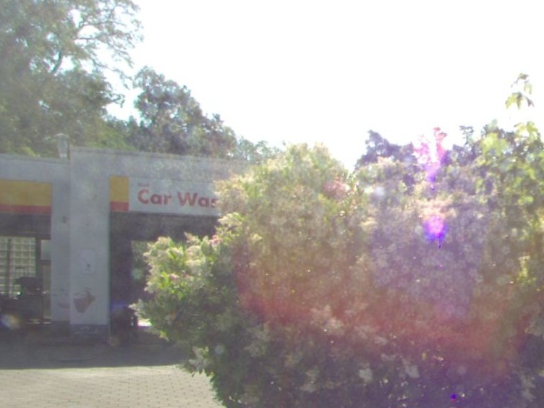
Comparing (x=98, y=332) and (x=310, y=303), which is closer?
(x=310, y=303)

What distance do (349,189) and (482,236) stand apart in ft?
3.76

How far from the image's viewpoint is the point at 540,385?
3874mm

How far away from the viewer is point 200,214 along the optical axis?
63.8 ft

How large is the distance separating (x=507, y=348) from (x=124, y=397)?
758cm

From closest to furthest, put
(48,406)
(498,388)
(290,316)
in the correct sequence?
(498,388) < (290,316) < (48,406)

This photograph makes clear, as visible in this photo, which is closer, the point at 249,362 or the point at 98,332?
the point at 249,362

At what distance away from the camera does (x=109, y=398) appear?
9.91 metres

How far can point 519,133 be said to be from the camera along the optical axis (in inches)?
132

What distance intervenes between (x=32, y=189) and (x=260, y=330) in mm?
17961

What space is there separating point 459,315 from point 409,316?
509mm

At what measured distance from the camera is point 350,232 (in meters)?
4.01

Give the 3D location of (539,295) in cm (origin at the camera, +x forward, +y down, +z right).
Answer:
(361, 46, 142)

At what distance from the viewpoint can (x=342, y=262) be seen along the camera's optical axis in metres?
3.70

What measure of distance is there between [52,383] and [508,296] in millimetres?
9283

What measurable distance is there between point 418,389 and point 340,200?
3.98 feet

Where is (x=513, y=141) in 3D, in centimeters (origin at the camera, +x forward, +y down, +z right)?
(345, -31, 119)

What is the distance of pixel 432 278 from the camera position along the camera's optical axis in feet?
12.2

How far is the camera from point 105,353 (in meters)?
15.2

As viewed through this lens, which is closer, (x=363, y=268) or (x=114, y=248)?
(x=363, y=268)

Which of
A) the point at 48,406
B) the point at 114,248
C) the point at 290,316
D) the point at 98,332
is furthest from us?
the point at 114,248

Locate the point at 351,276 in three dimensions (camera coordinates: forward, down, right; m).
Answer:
(3.73, 0.36, 0.41)

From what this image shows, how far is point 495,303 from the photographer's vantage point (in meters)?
3.42
